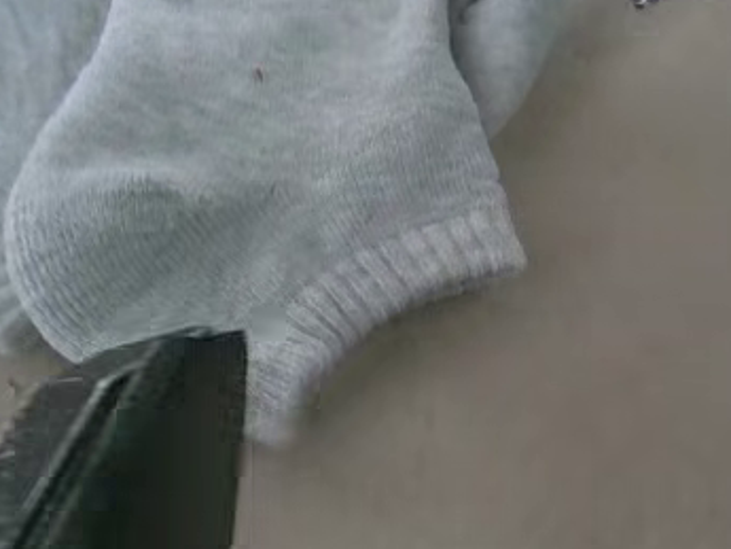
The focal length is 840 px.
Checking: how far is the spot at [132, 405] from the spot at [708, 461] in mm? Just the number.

114

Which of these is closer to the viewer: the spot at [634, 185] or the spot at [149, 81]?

spot at [149, 81]

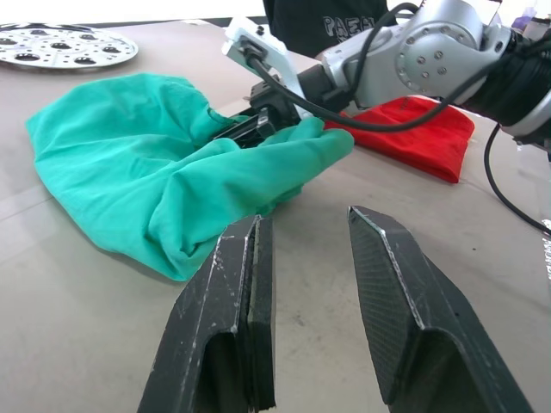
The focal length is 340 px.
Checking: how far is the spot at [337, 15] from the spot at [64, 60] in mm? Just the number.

757

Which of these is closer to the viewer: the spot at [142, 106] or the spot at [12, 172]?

spot at [12, 172]

